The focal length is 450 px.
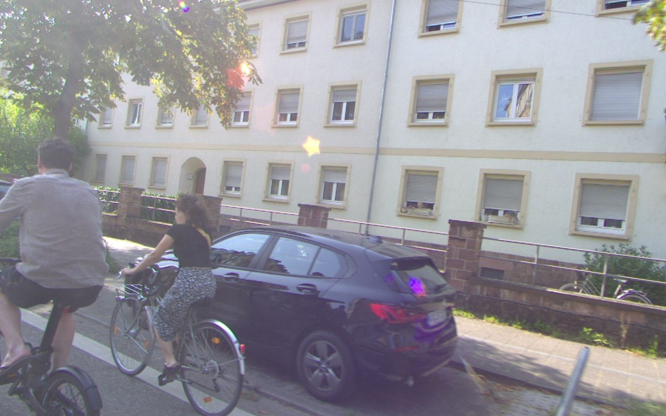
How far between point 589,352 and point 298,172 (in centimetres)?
1328

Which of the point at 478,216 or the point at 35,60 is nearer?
the point at 35,60

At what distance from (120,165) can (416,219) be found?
1780 centimetres

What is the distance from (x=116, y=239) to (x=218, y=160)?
18.9 m

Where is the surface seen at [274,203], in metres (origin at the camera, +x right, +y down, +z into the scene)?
(-2.39, -0.16, 18.70)

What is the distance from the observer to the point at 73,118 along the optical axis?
30.5 ft

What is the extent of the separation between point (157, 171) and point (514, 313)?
20365mm

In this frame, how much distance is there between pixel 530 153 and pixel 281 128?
9797 millimetres

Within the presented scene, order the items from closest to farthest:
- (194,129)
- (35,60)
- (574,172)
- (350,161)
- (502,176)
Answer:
(35,60), (574,172), (502,176), (350,161), (194,129)

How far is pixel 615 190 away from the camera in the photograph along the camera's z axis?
1225cm

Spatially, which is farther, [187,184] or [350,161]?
[187,184]

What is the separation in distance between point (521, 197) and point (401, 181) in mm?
4010

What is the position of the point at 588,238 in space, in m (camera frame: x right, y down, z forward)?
(7.08, 0.80, 12.35)

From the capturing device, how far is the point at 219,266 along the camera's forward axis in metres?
3.54

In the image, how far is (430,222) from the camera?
1496 cm

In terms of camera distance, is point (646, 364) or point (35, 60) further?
point (35, 60)

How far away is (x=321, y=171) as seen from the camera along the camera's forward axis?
58.2 feet

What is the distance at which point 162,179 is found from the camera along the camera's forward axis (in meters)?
23.0

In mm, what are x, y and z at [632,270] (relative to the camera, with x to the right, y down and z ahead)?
(7269, 1444, 10725)

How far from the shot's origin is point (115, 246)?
8.42 feet

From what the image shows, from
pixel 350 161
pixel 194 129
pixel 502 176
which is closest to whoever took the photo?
pixel 502 176

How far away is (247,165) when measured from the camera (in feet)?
65.0

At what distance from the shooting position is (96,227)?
8.29 ft
